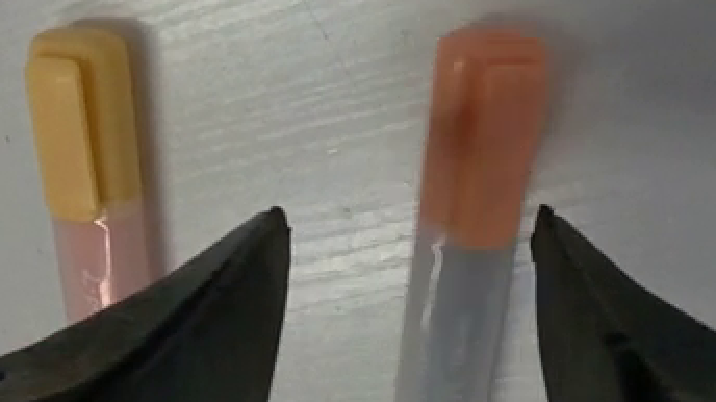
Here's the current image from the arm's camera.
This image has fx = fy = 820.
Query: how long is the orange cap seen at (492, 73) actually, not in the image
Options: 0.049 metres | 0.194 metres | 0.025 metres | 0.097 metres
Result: 0.049 metres
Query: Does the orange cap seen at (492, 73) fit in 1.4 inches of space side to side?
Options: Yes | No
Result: Yes
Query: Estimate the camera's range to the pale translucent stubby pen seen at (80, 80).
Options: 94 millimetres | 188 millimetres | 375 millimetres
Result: 188 millimetres
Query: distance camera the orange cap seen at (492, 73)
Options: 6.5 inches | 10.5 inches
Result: 6.5 inches
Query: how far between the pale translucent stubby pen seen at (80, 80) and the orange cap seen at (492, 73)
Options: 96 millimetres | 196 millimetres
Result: 96 millimetres
